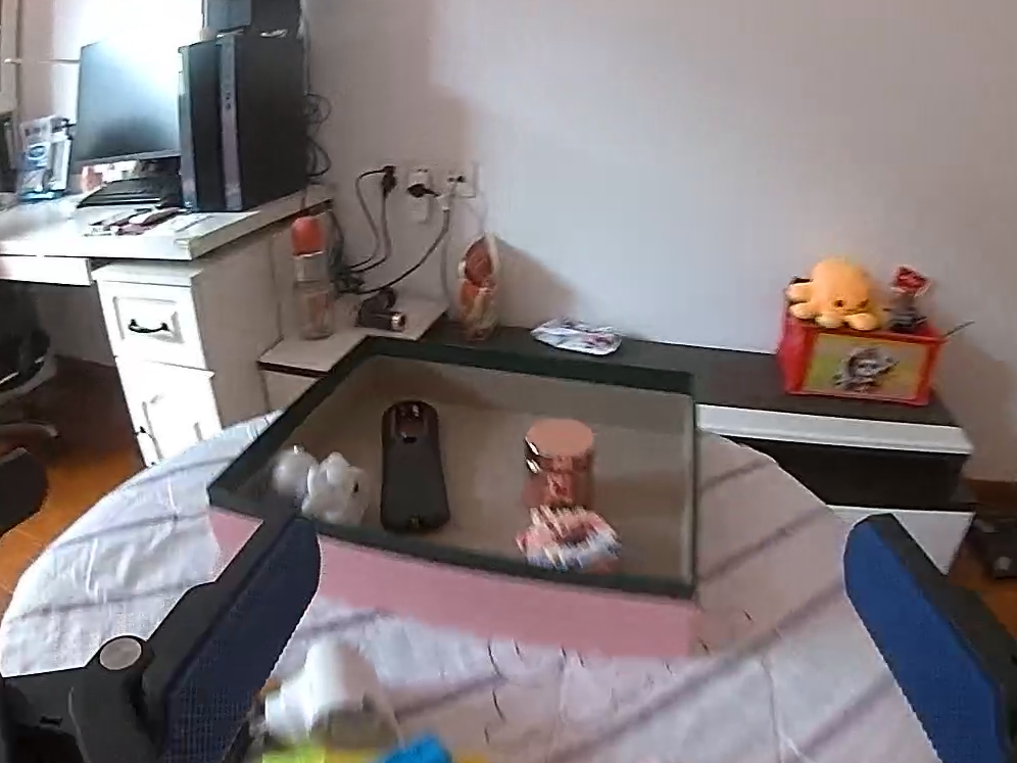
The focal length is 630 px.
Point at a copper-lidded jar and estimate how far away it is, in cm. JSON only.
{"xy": [558, 445], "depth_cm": 38.7}
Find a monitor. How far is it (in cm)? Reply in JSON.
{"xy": [127, 86], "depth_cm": 125.9}
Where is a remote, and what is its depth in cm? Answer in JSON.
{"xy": [410, 432], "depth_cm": 45.4}
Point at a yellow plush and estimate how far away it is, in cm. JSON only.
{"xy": [830, 298], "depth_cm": 118.1}
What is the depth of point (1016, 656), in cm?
6.0
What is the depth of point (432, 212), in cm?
142.2
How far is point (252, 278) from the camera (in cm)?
115.8
